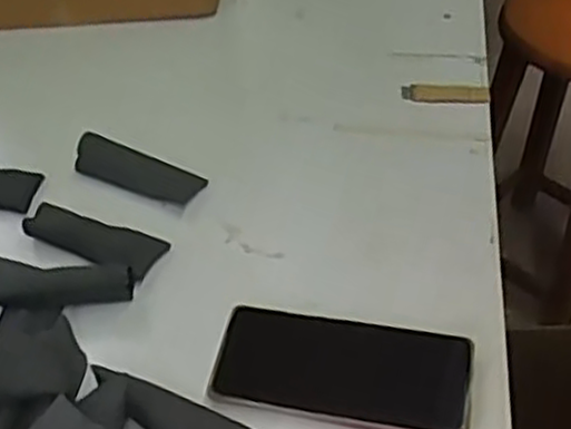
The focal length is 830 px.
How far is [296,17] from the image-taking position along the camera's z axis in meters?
0.874

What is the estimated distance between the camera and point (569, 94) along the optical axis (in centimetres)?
137.9

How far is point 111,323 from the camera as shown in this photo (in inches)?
22.87

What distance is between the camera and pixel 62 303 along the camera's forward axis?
57.1 cm

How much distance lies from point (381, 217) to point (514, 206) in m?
1.076

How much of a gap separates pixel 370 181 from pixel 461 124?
106 millimetres

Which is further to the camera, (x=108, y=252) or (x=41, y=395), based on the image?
(x=108, y=252)

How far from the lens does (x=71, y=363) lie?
0.502m

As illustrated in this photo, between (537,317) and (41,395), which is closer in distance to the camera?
(41,395)

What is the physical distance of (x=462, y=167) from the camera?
2.278 ft

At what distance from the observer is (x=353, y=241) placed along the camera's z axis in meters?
0.632

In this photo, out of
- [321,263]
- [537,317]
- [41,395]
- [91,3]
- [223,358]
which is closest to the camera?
[41,395]

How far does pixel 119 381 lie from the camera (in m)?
0.498

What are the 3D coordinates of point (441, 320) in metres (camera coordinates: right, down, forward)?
(0.105, 0.071, 0.556)

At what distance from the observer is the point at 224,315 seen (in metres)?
0.567

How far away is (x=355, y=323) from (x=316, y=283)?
45 millimetres

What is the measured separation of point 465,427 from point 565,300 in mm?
1098

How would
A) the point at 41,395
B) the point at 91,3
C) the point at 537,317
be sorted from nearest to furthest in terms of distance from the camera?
the point at 41,395
the point at 91,3
the point at 537,317

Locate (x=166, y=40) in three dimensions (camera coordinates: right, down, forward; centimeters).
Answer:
(-12.4, -18.1, 86.2)

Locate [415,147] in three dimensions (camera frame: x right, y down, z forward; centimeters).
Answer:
(11.2, -5.8, 71.6)

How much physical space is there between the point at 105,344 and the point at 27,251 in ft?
0.361

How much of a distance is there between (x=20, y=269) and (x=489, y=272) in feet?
1.095
